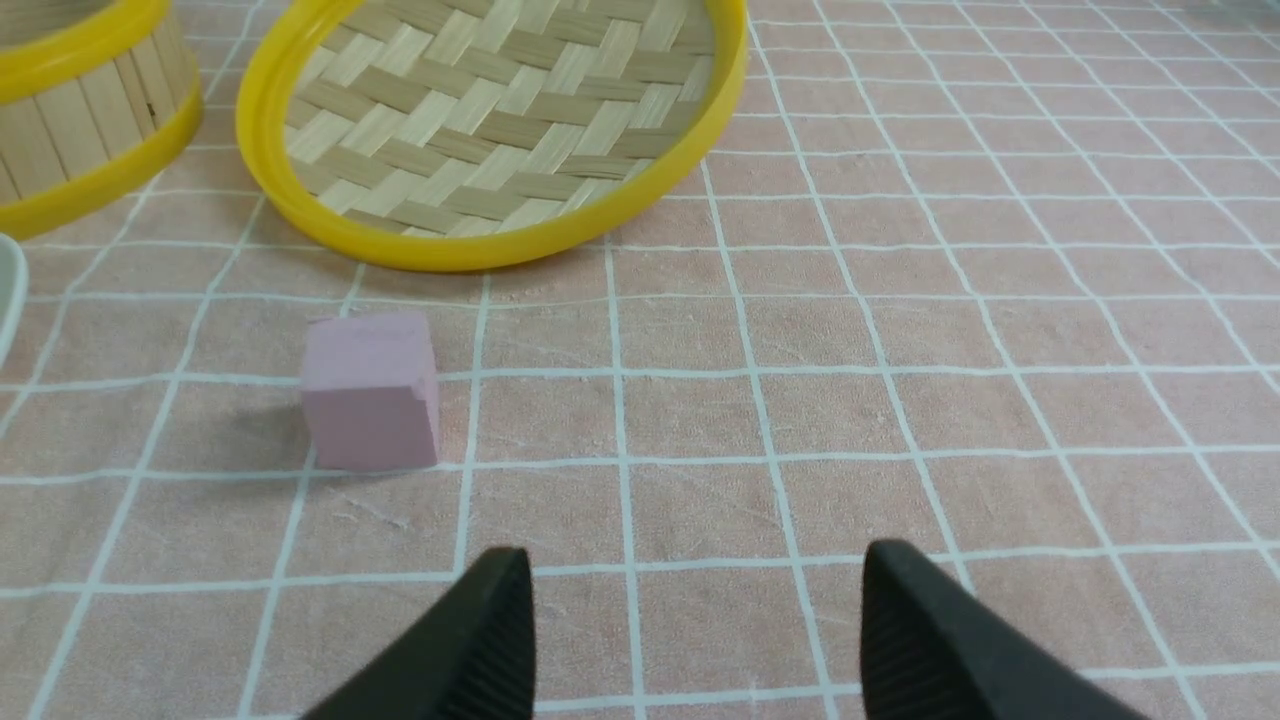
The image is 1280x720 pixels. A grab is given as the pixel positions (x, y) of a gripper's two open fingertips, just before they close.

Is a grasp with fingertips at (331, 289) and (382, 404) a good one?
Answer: No

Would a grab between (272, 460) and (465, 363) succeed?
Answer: Yes

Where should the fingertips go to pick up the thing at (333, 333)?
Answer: [[283, 419], [472, 405]]

